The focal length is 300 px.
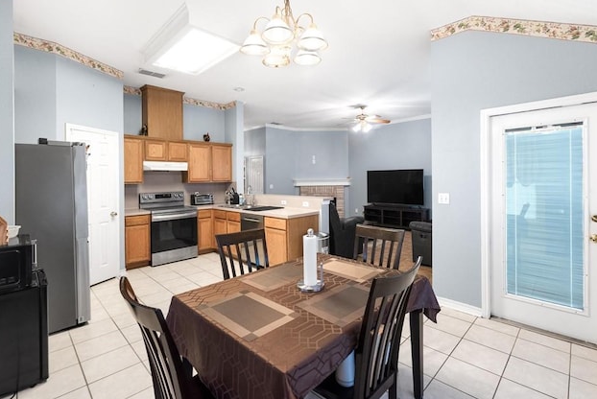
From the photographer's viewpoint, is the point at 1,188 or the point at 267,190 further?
the point at 267,190

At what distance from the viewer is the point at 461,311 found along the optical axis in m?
2.93

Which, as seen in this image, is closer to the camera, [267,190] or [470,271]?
[470,271]

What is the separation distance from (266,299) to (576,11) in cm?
300

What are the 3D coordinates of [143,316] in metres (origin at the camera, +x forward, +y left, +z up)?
(0.95, 0.49, -0.37)

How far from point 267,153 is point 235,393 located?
7135 millimetres

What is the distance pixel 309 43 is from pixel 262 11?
1.04 m

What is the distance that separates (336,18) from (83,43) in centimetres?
281

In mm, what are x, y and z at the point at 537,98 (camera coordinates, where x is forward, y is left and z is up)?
(2465, -2009, 854)

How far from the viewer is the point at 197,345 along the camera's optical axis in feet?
4.16

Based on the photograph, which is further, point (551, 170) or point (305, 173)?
point (305, 173)

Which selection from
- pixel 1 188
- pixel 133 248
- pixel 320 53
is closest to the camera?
pixel 1 188

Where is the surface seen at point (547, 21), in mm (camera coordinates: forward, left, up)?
(2375, -2025, 1448)

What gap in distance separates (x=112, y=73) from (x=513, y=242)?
5.13m

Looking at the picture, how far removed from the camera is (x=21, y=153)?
94.9 inches

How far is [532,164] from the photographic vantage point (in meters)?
2.58

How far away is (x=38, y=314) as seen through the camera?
1.97 m

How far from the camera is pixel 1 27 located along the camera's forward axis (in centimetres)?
230

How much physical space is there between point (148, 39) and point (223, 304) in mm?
3131

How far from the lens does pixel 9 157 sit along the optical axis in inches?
89.9

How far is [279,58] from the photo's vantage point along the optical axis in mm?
2220

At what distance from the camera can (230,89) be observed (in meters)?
4.88

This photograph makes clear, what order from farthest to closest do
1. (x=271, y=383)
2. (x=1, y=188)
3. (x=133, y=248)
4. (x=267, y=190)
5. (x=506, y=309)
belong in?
(x=267, y=190)
(x=133, y=248)
(x=506, y=309)
(x=1, y=188)
(x=271, y=383)
